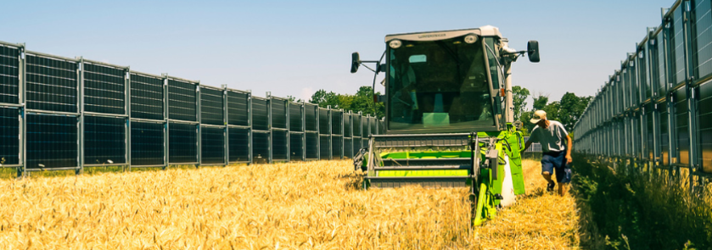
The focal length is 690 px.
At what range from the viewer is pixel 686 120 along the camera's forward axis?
9.07m

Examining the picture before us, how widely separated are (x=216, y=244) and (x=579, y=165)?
77.3 ft

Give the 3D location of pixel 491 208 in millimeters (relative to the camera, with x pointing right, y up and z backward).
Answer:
(1710, -1048, -8796)

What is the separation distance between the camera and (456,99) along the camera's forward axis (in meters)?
11.2

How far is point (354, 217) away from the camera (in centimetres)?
590

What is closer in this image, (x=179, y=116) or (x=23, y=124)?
(x=23, y=124)

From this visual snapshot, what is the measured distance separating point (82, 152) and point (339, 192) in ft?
29.2

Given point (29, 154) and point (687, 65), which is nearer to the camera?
point (687, 65)

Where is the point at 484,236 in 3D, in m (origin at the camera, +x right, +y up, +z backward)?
(1.38, -1.19, -7.46)

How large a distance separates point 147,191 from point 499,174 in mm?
4817

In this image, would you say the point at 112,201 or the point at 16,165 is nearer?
the point at 112,201

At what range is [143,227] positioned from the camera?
5.33m

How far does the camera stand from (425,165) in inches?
377

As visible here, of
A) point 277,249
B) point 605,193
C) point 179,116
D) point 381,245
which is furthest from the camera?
point 179,116

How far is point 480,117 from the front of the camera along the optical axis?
11069mm

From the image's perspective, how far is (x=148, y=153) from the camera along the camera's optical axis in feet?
58.4

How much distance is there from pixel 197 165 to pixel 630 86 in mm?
11964

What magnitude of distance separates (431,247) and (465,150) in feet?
13.4

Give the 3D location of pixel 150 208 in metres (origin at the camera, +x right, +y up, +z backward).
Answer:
(-2.09, -0.84, -6.97)

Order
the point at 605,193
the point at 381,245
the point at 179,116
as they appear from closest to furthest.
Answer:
1. the point at 381,245
2. the point at 605,193
3. the point at 179,116

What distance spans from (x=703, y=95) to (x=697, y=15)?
3.33ft

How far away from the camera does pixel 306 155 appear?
3109cm

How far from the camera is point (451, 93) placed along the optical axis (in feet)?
36.8
